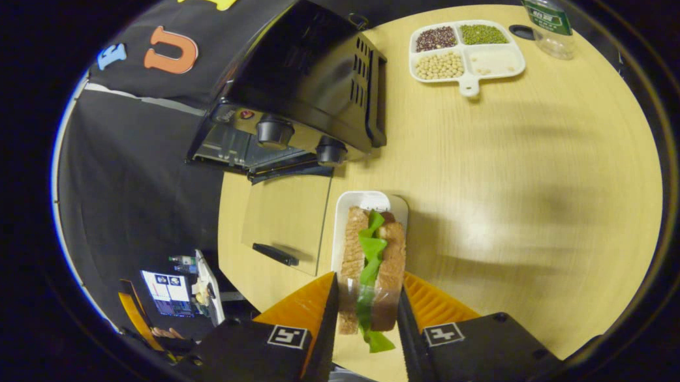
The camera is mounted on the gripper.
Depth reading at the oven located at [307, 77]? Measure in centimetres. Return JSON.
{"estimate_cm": 17.4}
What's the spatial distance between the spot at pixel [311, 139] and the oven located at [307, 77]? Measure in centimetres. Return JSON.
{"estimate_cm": 7.3}
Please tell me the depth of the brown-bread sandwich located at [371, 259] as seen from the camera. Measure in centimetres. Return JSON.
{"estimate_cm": 11.8}
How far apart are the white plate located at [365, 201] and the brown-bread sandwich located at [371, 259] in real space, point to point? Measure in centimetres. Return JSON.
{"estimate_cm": 13.0}
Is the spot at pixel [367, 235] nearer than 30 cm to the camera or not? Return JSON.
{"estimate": true}
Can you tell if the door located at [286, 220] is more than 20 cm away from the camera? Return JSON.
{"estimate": true}
